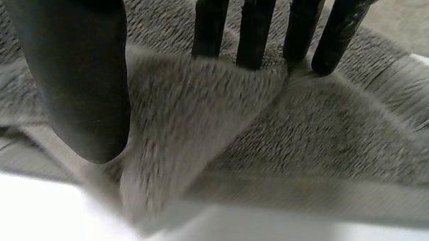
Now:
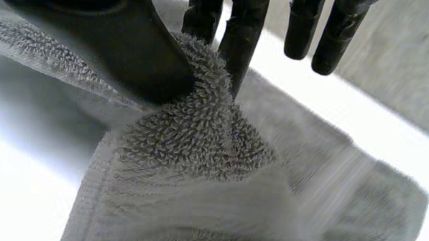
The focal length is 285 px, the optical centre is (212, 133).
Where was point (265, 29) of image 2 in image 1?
hidden
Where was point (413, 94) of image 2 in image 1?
[420, 25]
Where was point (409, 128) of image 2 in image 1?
[427, 60]
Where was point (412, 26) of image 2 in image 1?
out of view
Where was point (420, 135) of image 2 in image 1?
out of view
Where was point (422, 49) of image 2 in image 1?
out of view
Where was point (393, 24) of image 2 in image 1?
out of view
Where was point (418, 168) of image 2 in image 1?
out of view
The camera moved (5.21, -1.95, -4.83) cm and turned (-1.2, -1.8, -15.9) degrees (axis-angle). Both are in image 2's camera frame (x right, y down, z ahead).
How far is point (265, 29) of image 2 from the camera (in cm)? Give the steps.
Same point in image 1: hidden, so can't triangulate
Depth ≈ 79.8 cm
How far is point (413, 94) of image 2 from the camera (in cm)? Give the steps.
Same point in image 1: (420, 25)
Lens distortion: small
Corrected for the turn = (420, 25) rotated by (1.2, 1.8, 15.9) degrees = (459, 80)
Shift in x = 459 - 413 = 46 px
Pixels from centre = 459 - 212 = 247 px
Depth = (focal length · move right - pixels from centre · move ahead) / shift = (285 · 5.21 - 247 · (-4.83)) / 46 = (1484.85 - (-1193.01)) / 46 = 2677.86 / 46 = 58.2 cm
